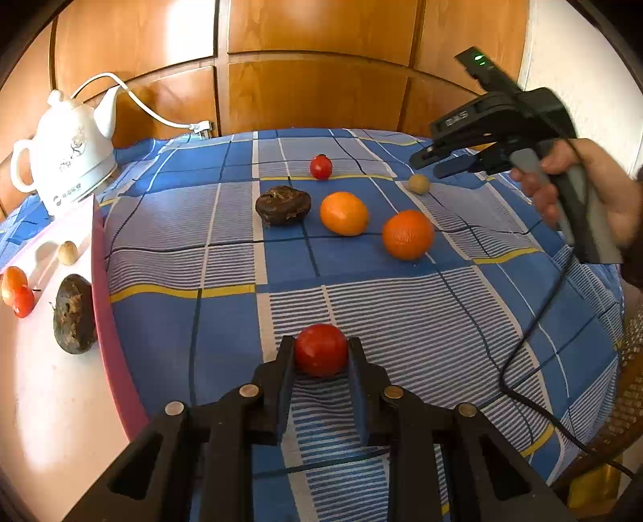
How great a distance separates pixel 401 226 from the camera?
6.57 inches

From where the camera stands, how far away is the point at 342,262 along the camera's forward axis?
0.580 feet

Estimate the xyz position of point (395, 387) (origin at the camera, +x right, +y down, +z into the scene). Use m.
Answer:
(0.026, 0.037, 0.077)

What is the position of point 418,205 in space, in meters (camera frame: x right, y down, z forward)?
(0.109, -0.083, 0.250)

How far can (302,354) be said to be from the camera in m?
0.109

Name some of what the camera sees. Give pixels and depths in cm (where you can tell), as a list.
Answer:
- white tray (48,386)
- small red tomato (320,167): 25.3 cm
- dark brown fruit (283,205): 18.7 cm
- black cable (512,355)
- small tan fruit (419,184): 26.1 cm
- white electric kettle (68,159)

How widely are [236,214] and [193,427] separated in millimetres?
183

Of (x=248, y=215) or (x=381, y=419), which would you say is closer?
(x=381, y=419)

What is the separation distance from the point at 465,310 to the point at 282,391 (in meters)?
0.140

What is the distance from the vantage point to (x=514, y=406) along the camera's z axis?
10.2cm

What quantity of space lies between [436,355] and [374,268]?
0.247ft

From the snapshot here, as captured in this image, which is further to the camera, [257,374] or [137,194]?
[137,194]

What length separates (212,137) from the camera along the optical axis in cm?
39.7

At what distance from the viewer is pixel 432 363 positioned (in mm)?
126

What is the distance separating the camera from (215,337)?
126 mm

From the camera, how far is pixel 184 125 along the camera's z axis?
1.027 ft

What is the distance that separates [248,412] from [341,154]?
342 mm

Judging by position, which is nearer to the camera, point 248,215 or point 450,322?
point 450,322
